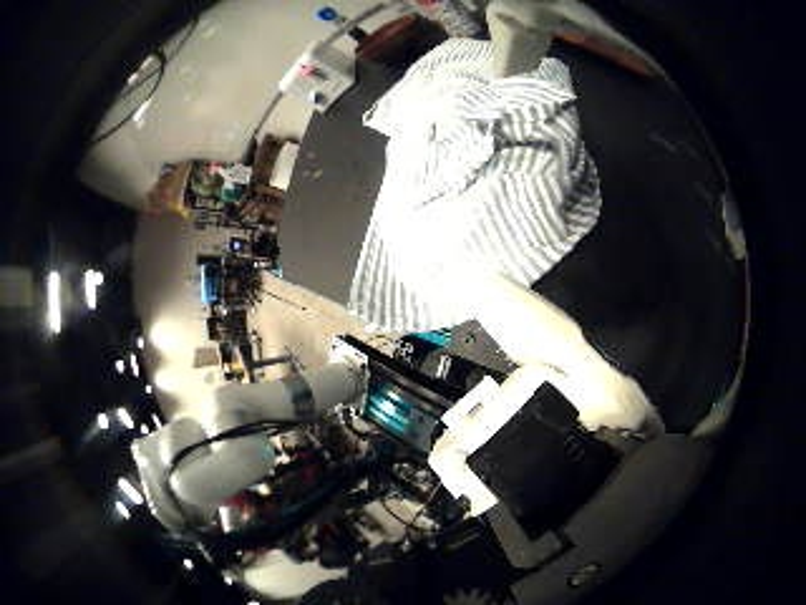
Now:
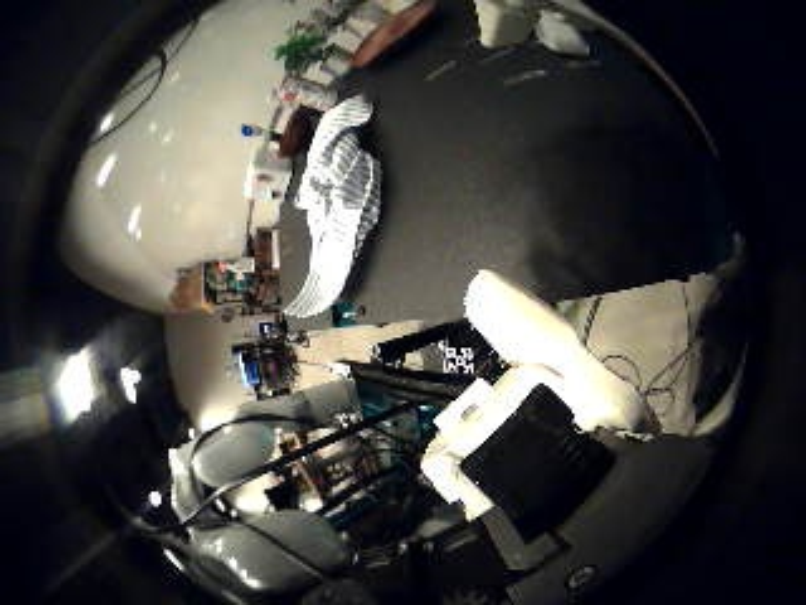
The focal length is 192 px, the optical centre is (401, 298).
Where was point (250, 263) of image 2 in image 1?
[245, 173]
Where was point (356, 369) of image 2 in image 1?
[378, 363]
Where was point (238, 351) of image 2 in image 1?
[202, 262]
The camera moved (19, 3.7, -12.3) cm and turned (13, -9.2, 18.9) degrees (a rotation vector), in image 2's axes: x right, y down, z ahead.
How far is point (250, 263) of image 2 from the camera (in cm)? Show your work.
Same point in image 1: (245, 173)
Lens distortion: too large to triangulate
Depth by eye: about 119.1 cm
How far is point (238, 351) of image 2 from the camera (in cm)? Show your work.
Same point in image 1: (202, 262)
Lens distortion: too large to triangulate
Depth by eye: about 324.7 cm
